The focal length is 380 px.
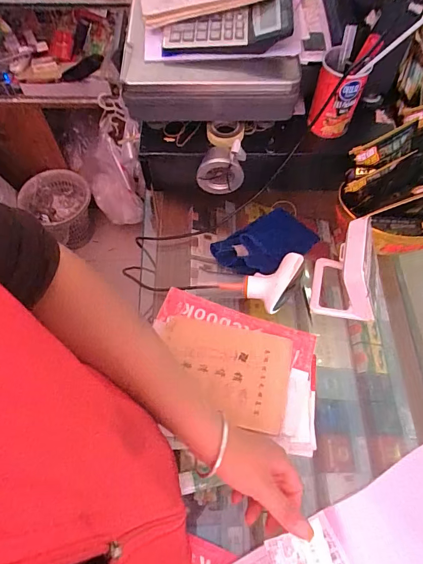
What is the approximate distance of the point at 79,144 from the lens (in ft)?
5.26

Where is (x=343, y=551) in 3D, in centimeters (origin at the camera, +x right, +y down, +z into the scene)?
(15.4, 31.6, 45.0)

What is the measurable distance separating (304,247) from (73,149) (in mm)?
1347

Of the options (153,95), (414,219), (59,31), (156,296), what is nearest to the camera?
(414,219)

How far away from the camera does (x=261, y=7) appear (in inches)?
22.63

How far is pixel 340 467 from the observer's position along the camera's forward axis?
24.46 inches

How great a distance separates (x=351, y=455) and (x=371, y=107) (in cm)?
58.7

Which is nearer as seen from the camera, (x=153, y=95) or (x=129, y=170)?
(x=153, y=95)

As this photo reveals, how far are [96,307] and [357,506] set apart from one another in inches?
15.41

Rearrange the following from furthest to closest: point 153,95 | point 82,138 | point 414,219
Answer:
point 82,138 → point 153,95 → point 414,219

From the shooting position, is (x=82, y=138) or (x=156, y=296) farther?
(x=82, y=138)

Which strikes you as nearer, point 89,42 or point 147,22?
point 147,22

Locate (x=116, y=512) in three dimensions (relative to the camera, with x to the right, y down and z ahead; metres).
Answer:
(-0.052, 0.126, 0.211)

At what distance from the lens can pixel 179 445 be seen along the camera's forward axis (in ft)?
1.30

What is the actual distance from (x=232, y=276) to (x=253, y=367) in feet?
0.49

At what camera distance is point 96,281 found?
1.131ft

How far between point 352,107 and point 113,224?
1.26 metres

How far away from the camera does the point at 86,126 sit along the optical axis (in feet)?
4.99

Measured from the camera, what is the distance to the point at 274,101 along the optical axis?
0.57 metres

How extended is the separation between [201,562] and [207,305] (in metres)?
0.31

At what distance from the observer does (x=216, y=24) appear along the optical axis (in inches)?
22.11

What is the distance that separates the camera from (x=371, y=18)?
54.1 centimetres

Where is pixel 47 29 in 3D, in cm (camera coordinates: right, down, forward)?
(-53.8, -82.8, 125.9)
